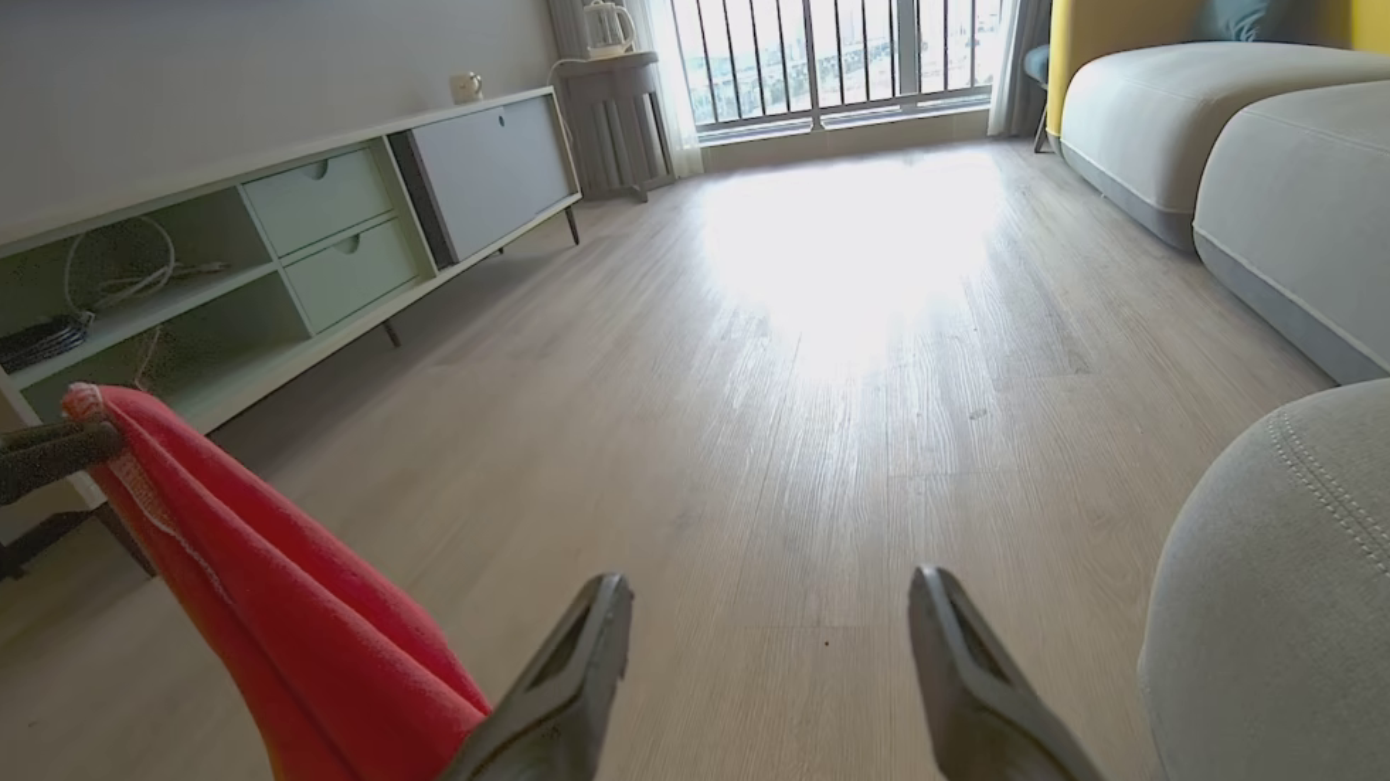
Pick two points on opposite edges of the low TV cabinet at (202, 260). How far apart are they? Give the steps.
Actual span ≈ 38.4 cm
Edge pixels: (181, 178), (242, 408)
Span in the image = sqrt((242 - 181)^2 + (408 - 178)^2) = 238 px
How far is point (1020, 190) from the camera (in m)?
2.25
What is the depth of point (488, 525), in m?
1.07
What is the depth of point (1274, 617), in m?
0.34
